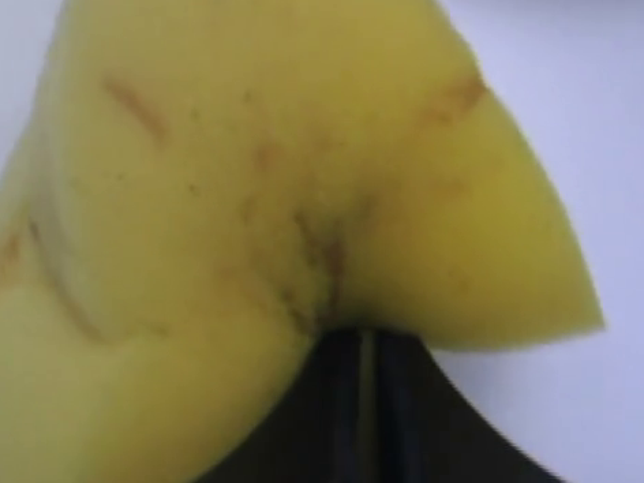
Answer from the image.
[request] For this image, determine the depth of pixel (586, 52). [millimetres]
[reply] approx. 156 millimetres
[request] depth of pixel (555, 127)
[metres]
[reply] approx. 0.154 metres
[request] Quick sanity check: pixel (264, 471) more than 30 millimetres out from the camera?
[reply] yes
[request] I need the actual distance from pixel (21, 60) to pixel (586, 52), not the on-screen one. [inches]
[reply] approx. 5.0 inches
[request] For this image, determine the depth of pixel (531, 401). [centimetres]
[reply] approx. 14.9 centimetres
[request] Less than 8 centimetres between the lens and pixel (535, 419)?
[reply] no
